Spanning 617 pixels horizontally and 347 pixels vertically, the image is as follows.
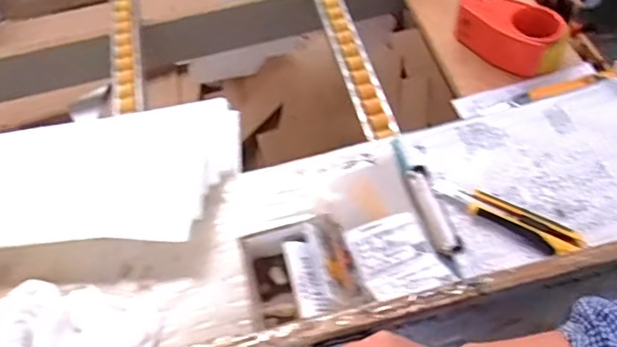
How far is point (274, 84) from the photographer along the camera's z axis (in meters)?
1.586

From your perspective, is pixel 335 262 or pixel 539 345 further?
pixel 335 262

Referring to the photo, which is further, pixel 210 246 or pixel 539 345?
pixel 210 246

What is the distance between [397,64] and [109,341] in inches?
45.87

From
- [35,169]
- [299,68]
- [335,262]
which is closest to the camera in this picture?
[335,262]

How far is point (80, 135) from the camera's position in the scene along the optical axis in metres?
0.748

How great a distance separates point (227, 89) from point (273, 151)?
9.66 inches

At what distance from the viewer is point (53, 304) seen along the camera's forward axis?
582mm

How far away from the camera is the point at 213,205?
662 millimetres

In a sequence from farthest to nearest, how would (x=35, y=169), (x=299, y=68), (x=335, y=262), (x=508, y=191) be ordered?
(x=299, y=68) > (x=35, y=169) > (x=508, y=191) > (x=335, y=262)

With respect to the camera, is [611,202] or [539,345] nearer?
[539,345]

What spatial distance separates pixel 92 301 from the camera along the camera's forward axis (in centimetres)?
59.6

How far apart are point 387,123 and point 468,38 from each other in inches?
8.10

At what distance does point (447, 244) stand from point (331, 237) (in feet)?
0.417

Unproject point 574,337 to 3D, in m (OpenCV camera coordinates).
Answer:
(0.202, 0.125, 0.420)

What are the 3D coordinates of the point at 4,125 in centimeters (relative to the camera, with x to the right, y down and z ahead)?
(-88.7, -13.9, 161.5)

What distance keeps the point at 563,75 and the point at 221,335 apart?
23.09 inches

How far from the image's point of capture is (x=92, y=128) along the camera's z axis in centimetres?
76.0

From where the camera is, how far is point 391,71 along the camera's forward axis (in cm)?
155.3

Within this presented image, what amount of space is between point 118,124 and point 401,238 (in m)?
0.418

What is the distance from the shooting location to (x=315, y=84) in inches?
63.41

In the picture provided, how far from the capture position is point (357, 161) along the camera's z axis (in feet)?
2.103

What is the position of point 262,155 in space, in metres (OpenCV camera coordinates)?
(-0.121, -0.048, 1.464)
